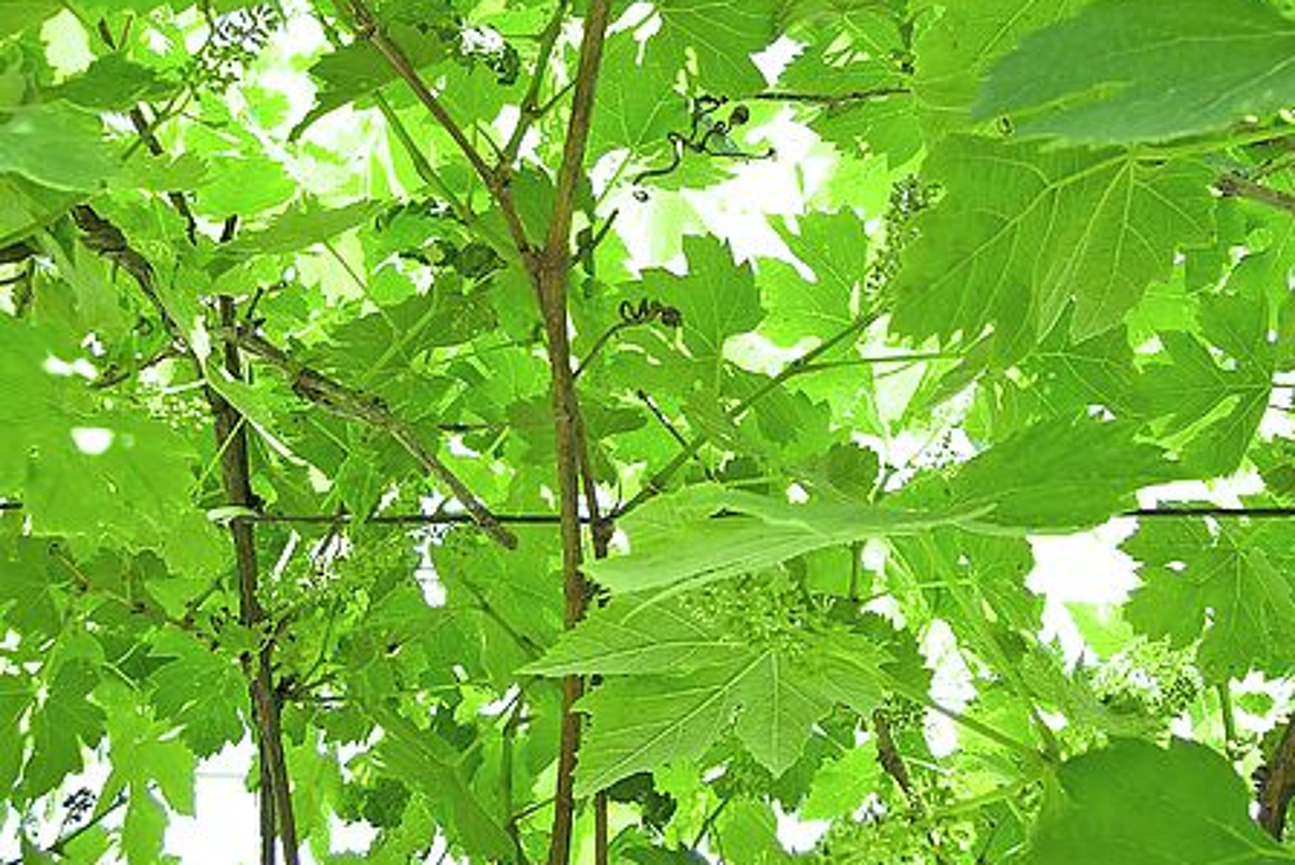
estimated 3D distance, the thin twig at (377,420) to the brown stem at (255,684) = 0.2 metres.
distance the vine stem at (556,305) to the green leaf at (703,687) = 0.2 metres.
closest between the brown stem at (255,684) and the green leaf at (703,687) = The green leaf.
